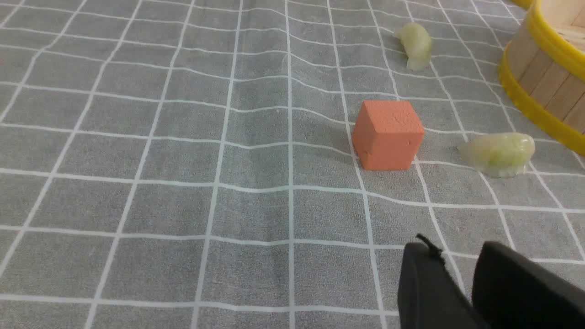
Is the breadth of the orange cube smaller than 30 millimetres?
nope
Let me know the depth of the orange cube.
around 269 millimetres
